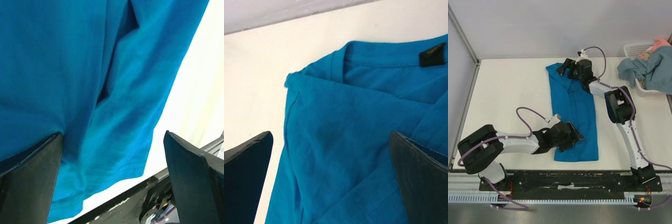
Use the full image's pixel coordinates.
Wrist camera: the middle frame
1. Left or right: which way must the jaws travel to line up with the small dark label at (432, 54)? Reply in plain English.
To grasp the small dark label at (432, 54), the jaws have to slide right.
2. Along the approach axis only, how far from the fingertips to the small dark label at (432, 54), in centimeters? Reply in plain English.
The remaining forward travel before the fingers are even with the small dark label at (432, 54) is 5.0 centimeters.
